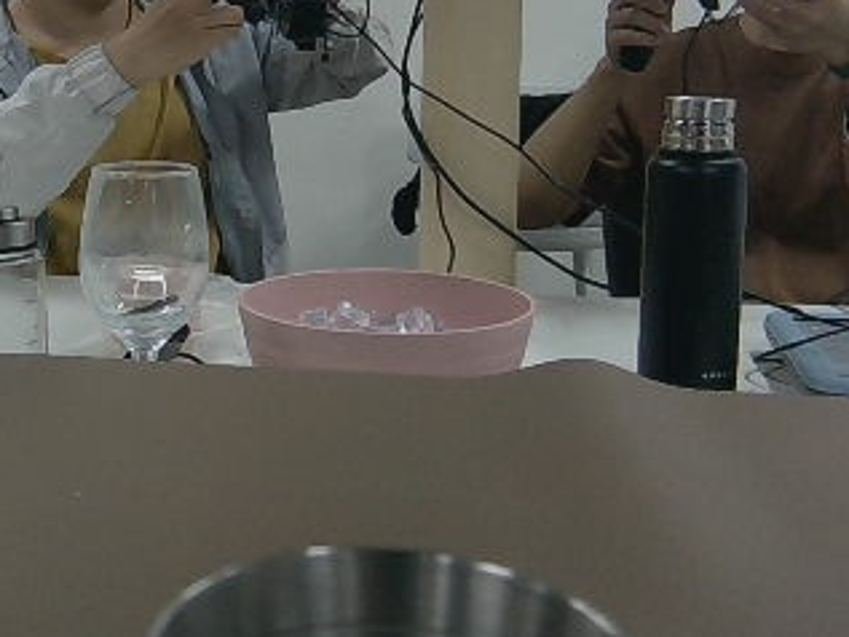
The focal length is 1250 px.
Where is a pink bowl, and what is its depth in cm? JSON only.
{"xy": [445, 295], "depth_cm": 89.5}
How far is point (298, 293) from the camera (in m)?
0.894
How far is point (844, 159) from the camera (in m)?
1.510
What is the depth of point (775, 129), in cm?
153.8
